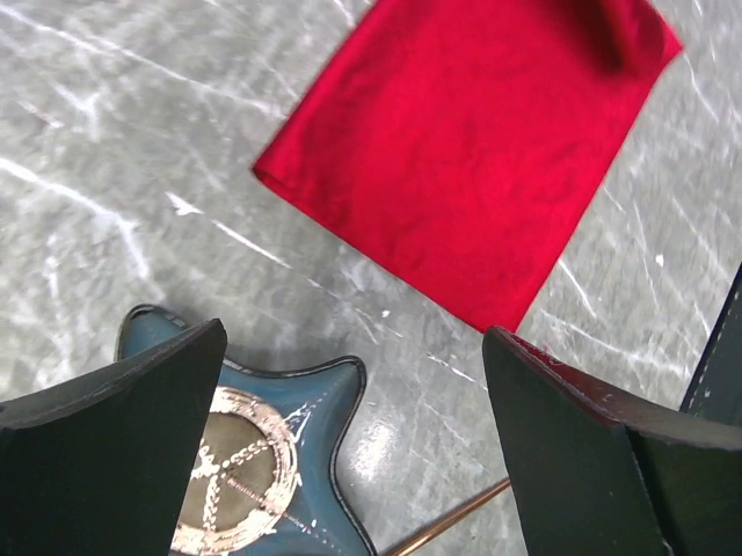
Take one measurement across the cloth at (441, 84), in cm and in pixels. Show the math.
True size ≈ 23.2 cm
Edges: (357, 27), (595, 189)
Size in pixels = √((595 - 357)² + (189 - 27)²) = 288 px
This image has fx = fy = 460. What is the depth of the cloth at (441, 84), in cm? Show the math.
Distance from the camera = focal length × true size / size in pixels = 460 × 23.2 / 288 = 37.1 cm
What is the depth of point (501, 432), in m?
0.13
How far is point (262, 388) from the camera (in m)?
0.29
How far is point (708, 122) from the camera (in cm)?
40.9
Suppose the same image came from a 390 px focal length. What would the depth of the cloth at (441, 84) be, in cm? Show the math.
Distance from the camera = focal length × true size / size in pixels = 390 × 23.2 / 288 = 31.4 cm
